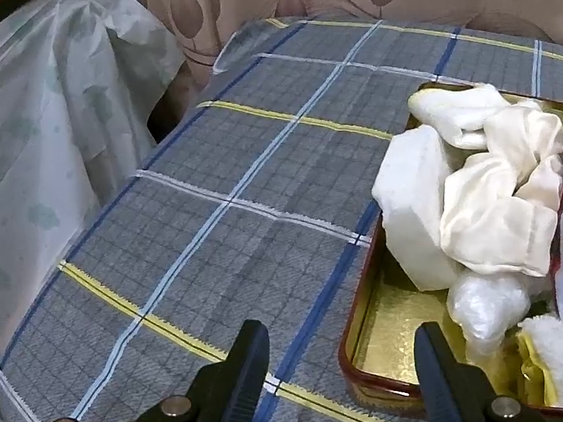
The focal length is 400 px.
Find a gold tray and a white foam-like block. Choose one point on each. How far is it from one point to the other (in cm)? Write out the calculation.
Gold tray: at (377, 362), depth ≈ 20.2 cm
White foam-like block: at (416, 164), depth ≈ 20.6 cm
Difference in the image plane ≈ 10.8 cm
Depth difference = 20.6 − 20.2 = 0.4 cm
Distance = √(difference in the image plane² + depth difference²) = √(10.8² + 0.4²) = 10.8 cm
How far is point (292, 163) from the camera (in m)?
0.32
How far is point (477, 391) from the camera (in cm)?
8.2
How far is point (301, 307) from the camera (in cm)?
23.0
